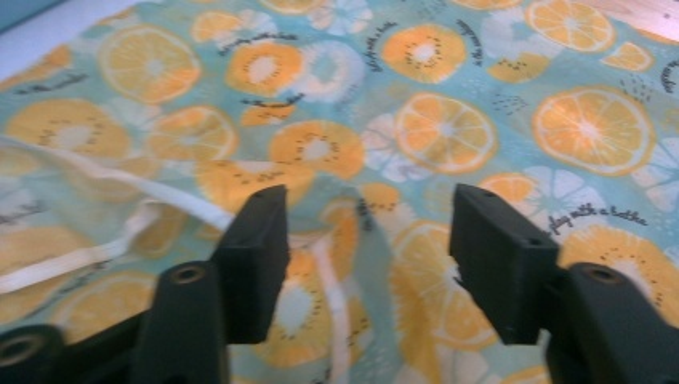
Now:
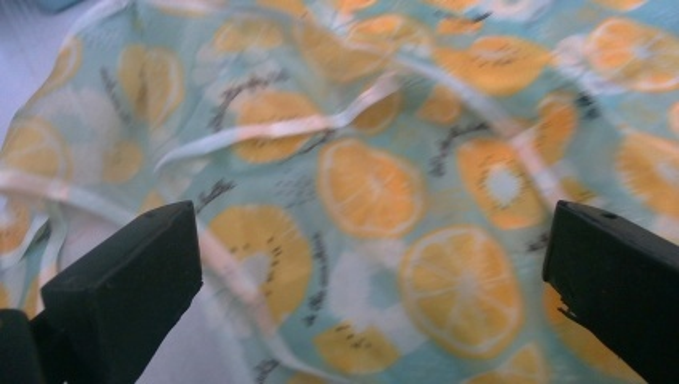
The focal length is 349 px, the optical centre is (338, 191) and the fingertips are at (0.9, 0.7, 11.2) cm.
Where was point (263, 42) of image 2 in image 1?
[13, 169]
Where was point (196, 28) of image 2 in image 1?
out of view
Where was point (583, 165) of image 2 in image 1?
[365, 285]
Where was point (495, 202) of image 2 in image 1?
[282, 331]
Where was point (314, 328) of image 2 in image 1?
out of view
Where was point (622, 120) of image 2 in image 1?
[413, 219]
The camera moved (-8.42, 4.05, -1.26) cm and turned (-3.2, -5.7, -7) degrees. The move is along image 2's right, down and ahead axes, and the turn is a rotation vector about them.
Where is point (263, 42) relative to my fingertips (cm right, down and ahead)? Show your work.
Match in image 1: (13, 169)
Lens distortion: small
Corrected for the turn = (13, 169) rotated by (3.2, 5.7, 7) degrees = (76, 117)
Shift in x = 76 - 263 = -187 px
Pixels from centre = 76 - 338 = -262 px
Depth = (focal length × move right - pixels from centre × move ahead) / shift = (349 × (-8.42) - (-262) × (-1.26)) / (-187) = (-2938.58 - 330.12) / (-187) = -3268.7 / (-187) = 17.5 cm
Right of the camera = (x - centre x) × depth / focal length = (263 - 338) × 17.5 / 349 = -3.8 cm
Down from the camera = (y - centre y) × depth / focal length = (42 - 191) × 17.5 / 349 = -7.5 cm
From the fingertips = (right, down, depth) - fingertips = (-3.8, -7.5, 17.5) - (0.9, 0.7, 11.2) = (-4.7, -8.2, 6.3) cm
Is that point where the fingertips would close? no
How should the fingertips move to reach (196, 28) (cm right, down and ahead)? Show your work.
Match in image 1: out of view, so can't triangulate
Depth by eye ≈ 17.7 cm
Right of the camera ≈ -7.3 cm
Down from the camera ≈ -8.4 cm
From the fingertips = (right, down, depth) - fingertips = (-7.3, -8.4, 17.7) - (0.9, 0.7, 11.2) = (-8.2, -9.1, 6.5) cm
Is that point where the fingertips would close? no
